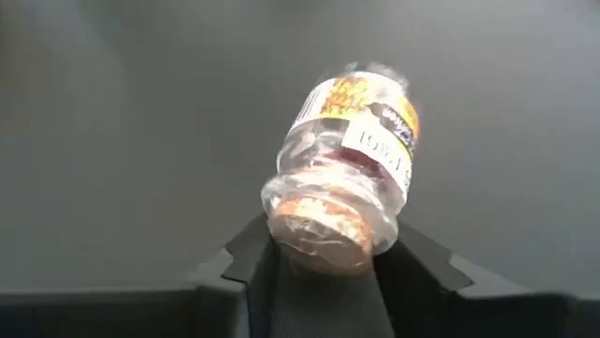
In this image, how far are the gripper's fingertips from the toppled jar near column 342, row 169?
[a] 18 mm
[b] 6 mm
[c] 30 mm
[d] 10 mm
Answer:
c
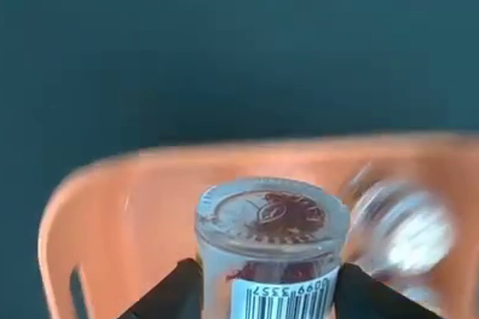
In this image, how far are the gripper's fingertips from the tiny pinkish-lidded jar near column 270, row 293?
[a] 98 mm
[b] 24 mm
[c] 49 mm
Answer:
b
